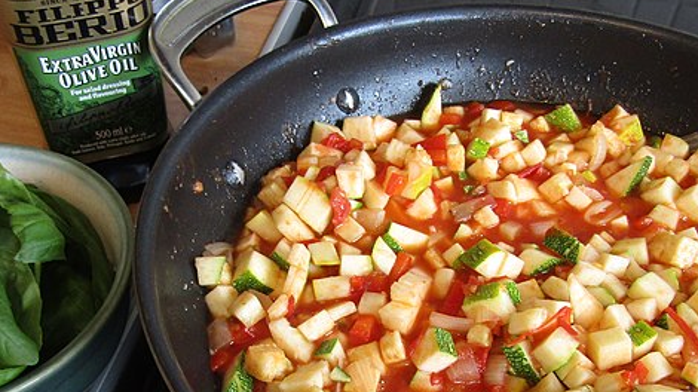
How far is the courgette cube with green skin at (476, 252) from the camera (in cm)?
46.6
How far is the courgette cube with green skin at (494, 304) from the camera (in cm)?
45.1
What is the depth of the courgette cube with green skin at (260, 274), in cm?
46.0
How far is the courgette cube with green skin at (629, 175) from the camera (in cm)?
50.5
